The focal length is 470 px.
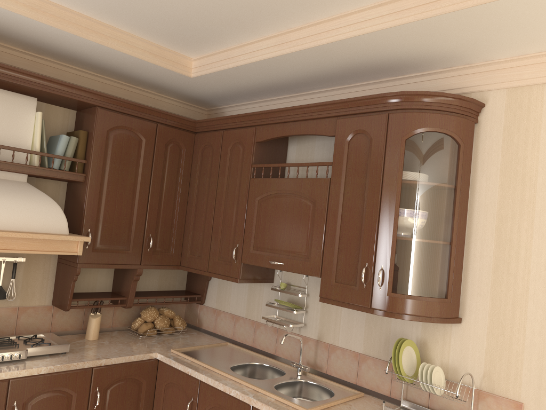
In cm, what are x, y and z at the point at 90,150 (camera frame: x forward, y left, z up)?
(278, 107, 32)

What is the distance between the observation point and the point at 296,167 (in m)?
2.99

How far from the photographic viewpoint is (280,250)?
2.60 metres

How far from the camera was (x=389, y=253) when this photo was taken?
7.01 ft

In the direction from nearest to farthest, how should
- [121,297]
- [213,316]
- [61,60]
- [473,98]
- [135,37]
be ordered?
1. [473,98]
2. [135,37]
3. [61,60]
4. [121,297]
5. [213,316]

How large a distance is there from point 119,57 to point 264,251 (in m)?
1.36

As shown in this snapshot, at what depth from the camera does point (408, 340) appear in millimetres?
2217

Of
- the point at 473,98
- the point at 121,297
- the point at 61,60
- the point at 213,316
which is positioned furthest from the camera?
the point at 213,316

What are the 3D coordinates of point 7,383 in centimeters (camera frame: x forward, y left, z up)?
(221, 124, -83)

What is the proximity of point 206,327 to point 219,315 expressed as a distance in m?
0.17

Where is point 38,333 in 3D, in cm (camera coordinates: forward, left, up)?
(286, 142, -78)

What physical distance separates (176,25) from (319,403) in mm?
1978

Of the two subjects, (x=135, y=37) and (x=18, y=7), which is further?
(x=135, y=37)

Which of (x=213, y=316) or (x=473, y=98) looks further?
(x=213, y=316)

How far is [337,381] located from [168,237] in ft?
4.63

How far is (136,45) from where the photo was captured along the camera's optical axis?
8.56 feet

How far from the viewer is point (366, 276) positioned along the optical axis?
2.20 metres

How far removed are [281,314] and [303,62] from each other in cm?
150

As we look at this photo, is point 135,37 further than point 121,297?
No

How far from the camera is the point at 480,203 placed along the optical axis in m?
2.17

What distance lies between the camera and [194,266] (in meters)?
3.11

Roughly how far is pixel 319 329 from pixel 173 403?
92 cm

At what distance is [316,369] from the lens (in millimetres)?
2703
